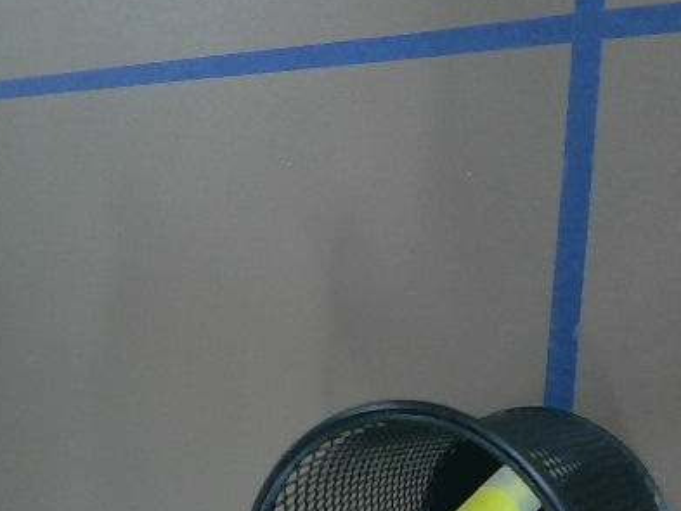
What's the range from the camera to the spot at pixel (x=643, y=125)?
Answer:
Maybe 25.2 cm.
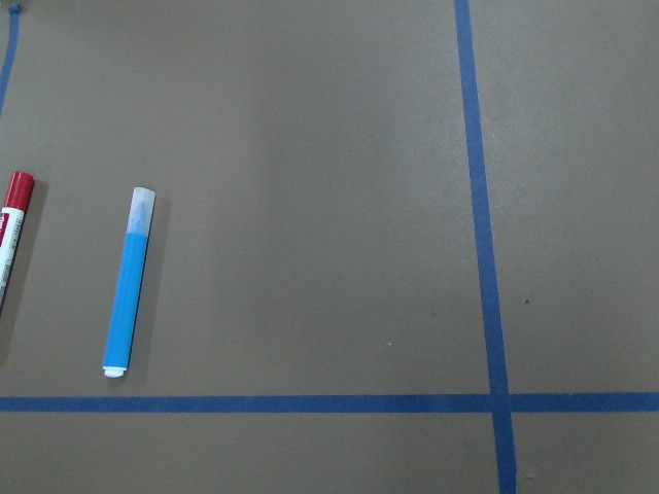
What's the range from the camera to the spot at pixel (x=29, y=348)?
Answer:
Maybe 34.4 cm.
